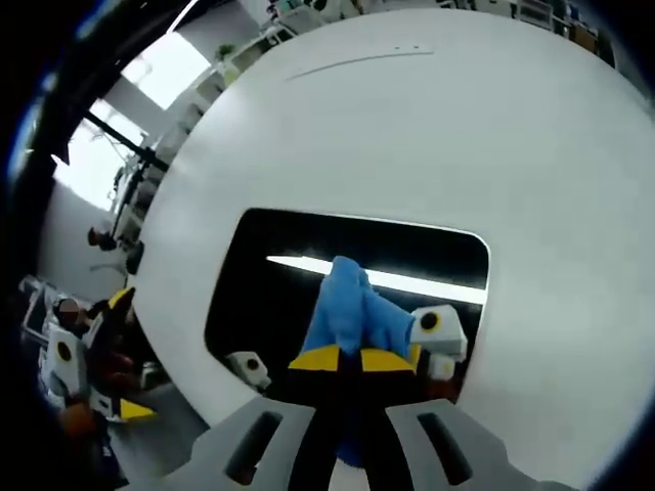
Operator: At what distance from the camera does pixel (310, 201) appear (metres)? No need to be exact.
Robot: Roughly 0.19 m.
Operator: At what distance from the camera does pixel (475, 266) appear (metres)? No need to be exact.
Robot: Roughly 0.12 m.
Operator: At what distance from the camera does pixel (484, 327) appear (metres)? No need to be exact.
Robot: Roughly 0.11 m.
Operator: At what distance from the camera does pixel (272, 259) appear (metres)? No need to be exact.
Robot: Roughly 0.18 m.
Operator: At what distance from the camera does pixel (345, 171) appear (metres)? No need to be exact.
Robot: Roughly 0.19 m.
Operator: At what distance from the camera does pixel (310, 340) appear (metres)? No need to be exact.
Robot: Roughly 0.12 m.
